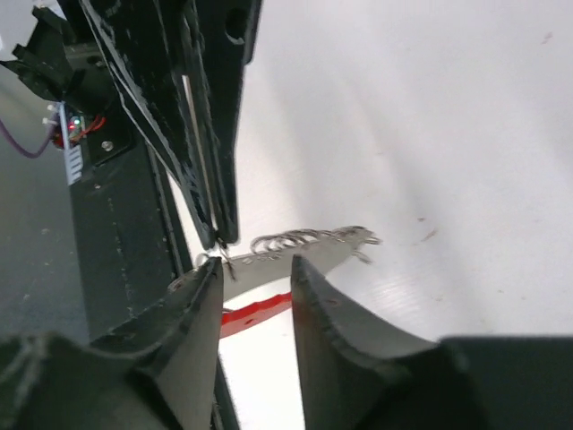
Operator: Report the depth value at the spot at x=42, y=265. In centimeters, please.
Robot: The camera is separated from the spot at x=42, y=265 by 49.3 centimetres.
Operator: Is the spot at x=461, y=58 further away from the camera than the spot at x=528, y=300? Reply YES or NO.
Robot: YES
Operator: At what distance from the camera does the spot at x=36, y=82 appear? In centimeters, please.
Robot: The estimated depth of the spot at x=36, y=82 from the camera is 43.1 centimetres.
Operator: Who is nearer to the camera, the spot at x=374, y=92 or the spot at x=452, y=212?
Robot: Measured from the camera, the closer of the spot at x=374, y=92 and the spot at x=452, y=212 is the spot at x=452, y=212.
Operator: What is the distance between the camera and the spot at x=60, y=298? In centimeters, please.
Robot: The camera's distance to the spot at x=60, y=298 comes out to 46.9 centimetres.
Operator: What's the spatial distance between the spot at x=461, y=58 and the spot at x=60, y=298? In centimeters, please.
Robot: In the real scene, the spot at x=461, y=58 and the spot at x=60, y=298 are separated by 53.4 centimetres, point to point.
